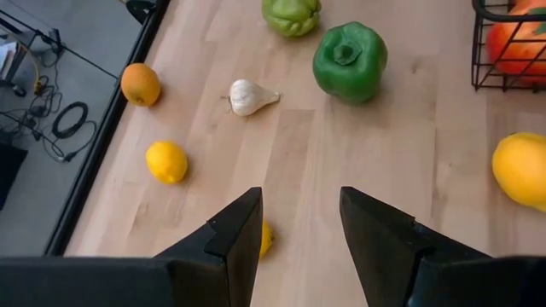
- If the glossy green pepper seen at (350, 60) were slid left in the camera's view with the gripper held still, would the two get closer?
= yes
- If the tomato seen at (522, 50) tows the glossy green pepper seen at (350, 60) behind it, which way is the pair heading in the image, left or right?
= right
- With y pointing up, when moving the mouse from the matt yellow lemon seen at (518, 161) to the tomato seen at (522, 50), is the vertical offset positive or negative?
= positive
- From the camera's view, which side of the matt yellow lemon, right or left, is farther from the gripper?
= right
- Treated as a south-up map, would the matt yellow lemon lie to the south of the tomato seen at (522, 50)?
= no
